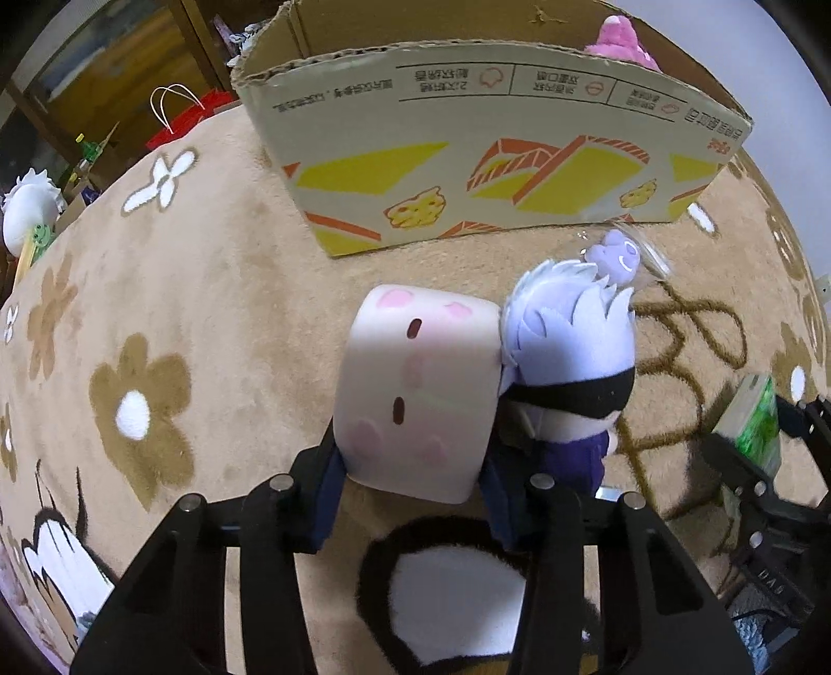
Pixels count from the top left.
So that the arms' paths don't cross, which object should the left-hand arm in the image handle, the pink-and-white cube plush or the white-haired doll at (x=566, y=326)?
=> the pink-and-white cube plush
In a left-right mirrored copy of the photo, which side of the white-haired doll is the pink-and-white cube plush on, left or right?
=> right
From the camera's own point of view, is the red bag at (x=186, y=120) toward its right or left?
=> left
Relative to the red bag at (x=186, y=120), is the camera's pointing error a rightward one?
=> yes
